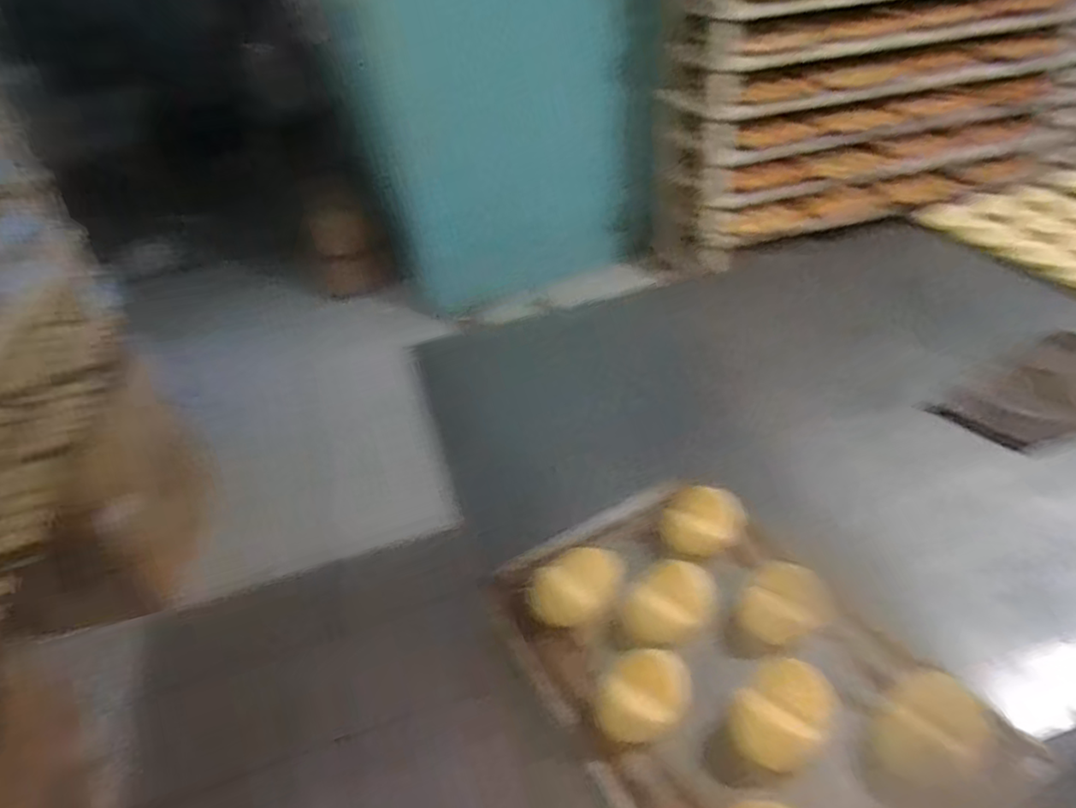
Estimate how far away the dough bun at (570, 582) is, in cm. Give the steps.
Opposite edges: (526, 587), (620, 587)
Real size ≈ 10.2 cm
Size in pixels = 620 - 526 = 94 px
Focal length ≈ 680 px
Distance from the camera = focal length * real size / size in pixels = 680 * 10.2 / 94 = 73.8 cm
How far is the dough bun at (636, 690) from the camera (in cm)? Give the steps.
Opposite edges: (593, 696), (692, 696)
Real size ≈ 9.3 cm
Size in pixels = 692 - 593 = 99 px
Distance from the camera = focal length * real size / size in pixels = 680 * 9.3 / 99 = 63.9 cm
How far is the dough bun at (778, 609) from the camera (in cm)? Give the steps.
Opposite edges: (733, 608), (834, 608)
Real size ≈ 10.4 cm
Size in pixels = 834 - 733 = 101 px
Distance from the camera = focal length * real size / size in pixels = 680 * 10.4 / 101 = 70.0 cm
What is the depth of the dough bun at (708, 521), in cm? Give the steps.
Opposite edges: (658, 522), (748, 522)
Real size ≈ 10.5 cm
Size in pixels = 748 - 658 = 90 px
Distance from the camera = focal length * real size / size in pixels = 680 * 10.5 / 90 = 79.3 cm
